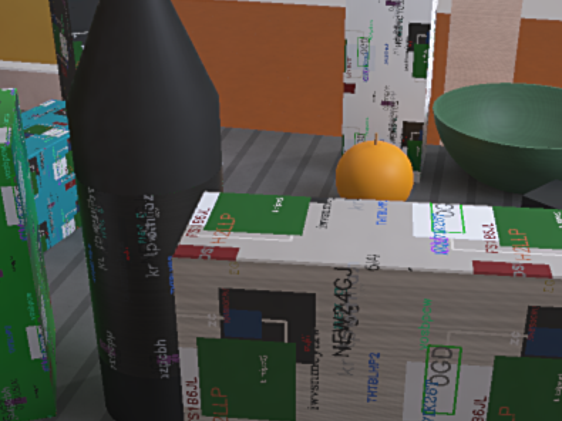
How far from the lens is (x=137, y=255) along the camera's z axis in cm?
43.3

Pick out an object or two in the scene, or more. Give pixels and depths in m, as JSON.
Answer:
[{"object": "bowl", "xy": [527, 127], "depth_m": 0.847}, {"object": "bottle", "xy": [138, 145], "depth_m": 0.407}]

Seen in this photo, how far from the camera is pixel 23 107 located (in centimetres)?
185.7

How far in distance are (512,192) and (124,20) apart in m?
0.468

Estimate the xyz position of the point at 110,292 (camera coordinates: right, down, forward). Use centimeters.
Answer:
(-8.9, 4.3, 45.0)

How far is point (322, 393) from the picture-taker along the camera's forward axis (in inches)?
12.91

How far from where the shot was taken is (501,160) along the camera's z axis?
2.339ft

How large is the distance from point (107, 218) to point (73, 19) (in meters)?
0.399

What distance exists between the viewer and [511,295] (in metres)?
0.298

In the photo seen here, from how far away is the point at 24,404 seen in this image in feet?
1.614

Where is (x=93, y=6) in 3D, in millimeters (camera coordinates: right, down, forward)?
(-167, -182, 777)

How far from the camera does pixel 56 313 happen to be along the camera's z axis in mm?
599

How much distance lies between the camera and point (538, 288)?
0.295 metres
